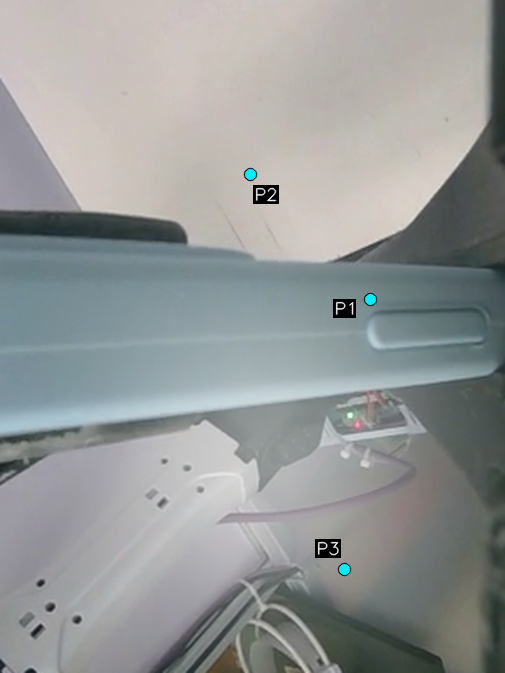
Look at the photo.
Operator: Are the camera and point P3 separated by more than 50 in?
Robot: No
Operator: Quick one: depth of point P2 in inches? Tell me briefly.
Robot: Depth: 21.9 in.
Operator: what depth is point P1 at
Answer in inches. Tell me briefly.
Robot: I'd say 2.7 in.
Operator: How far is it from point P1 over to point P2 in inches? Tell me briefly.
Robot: Best guess: 19.9 in.
